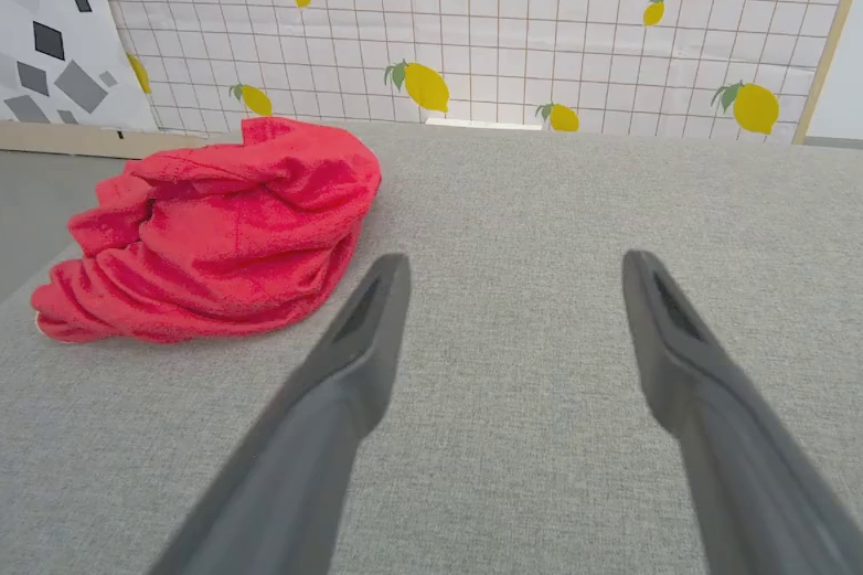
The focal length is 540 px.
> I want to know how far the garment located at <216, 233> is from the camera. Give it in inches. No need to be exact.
11 inches
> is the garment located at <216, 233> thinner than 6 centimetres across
no
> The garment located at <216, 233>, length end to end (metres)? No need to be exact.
0.16 metres
